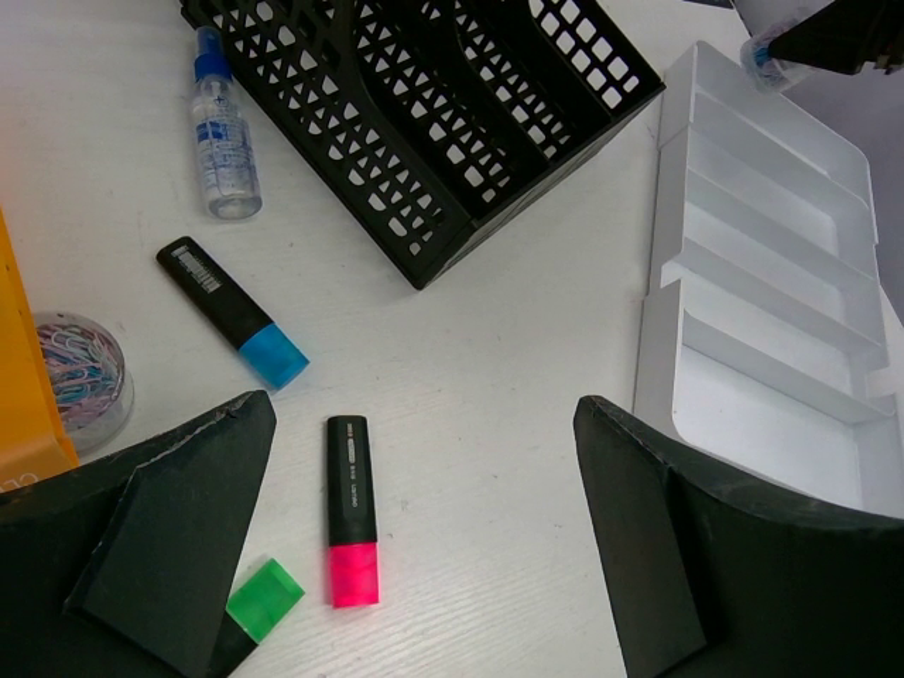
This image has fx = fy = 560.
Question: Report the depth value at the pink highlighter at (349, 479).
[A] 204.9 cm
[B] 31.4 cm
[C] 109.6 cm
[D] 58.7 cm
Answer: B

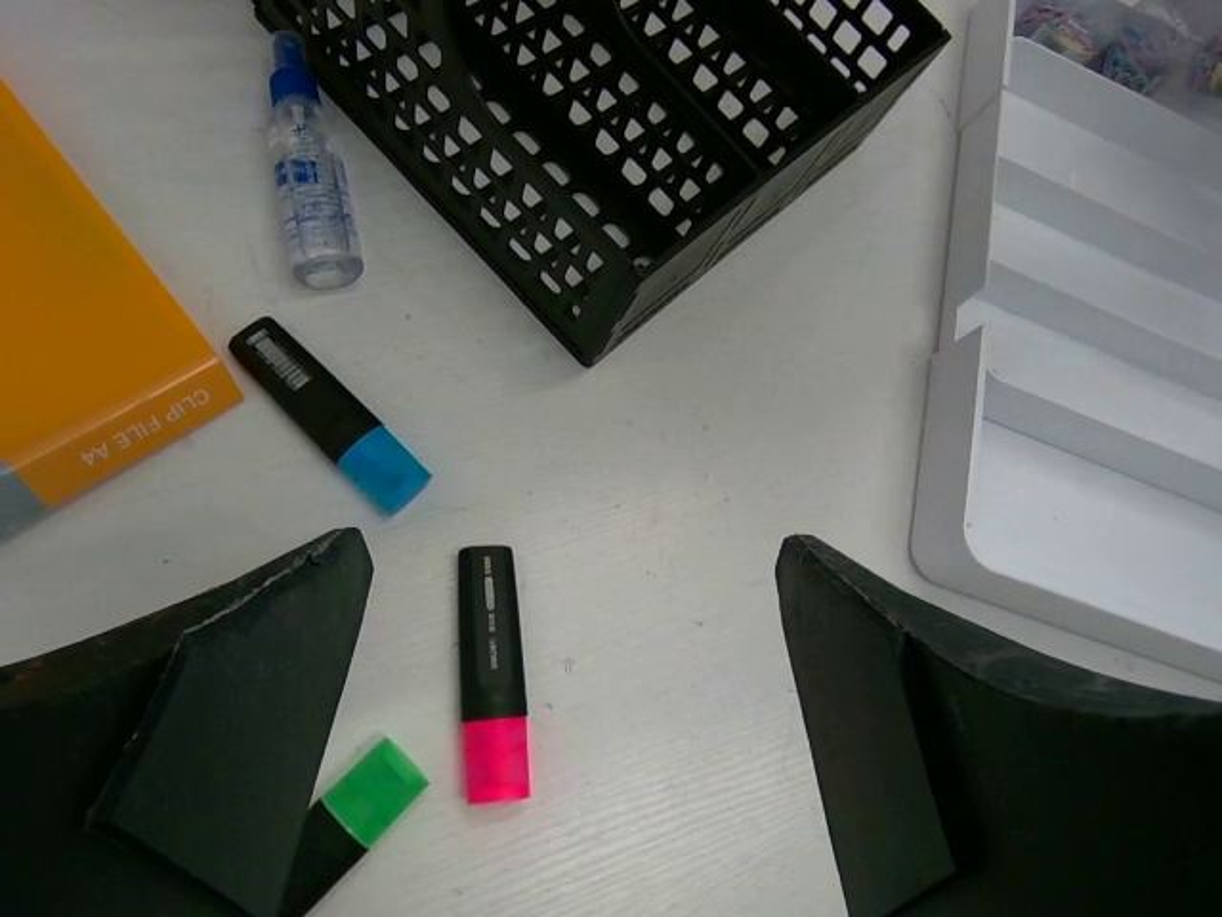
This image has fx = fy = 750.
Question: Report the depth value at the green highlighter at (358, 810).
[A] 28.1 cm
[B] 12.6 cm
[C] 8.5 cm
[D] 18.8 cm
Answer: A

